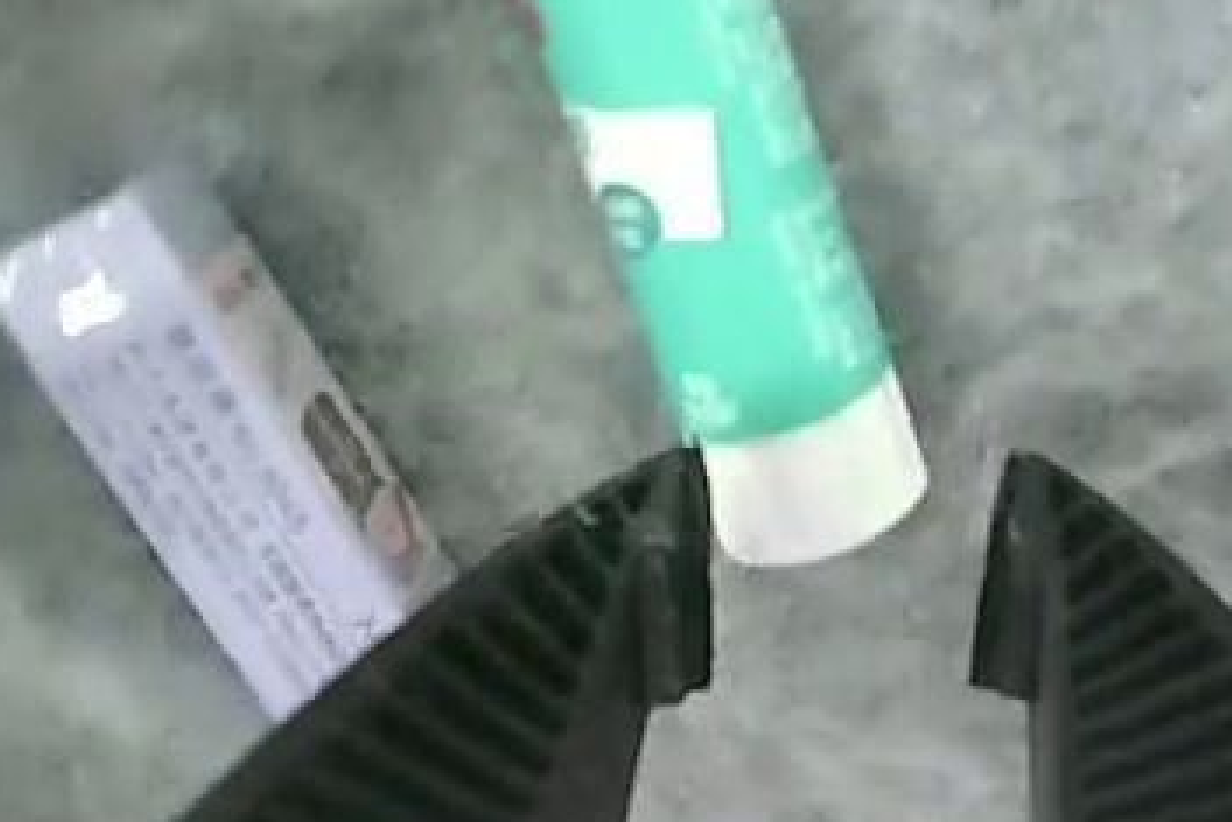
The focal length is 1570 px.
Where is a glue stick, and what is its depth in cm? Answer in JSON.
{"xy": [684, 82], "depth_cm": 12.7}
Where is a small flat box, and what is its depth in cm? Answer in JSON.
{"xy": [229, 428], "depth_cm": 13.2}
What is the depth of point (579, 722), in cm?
10.1
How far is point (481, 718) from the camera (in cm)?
9.9
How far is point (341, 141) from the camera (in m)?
0.142
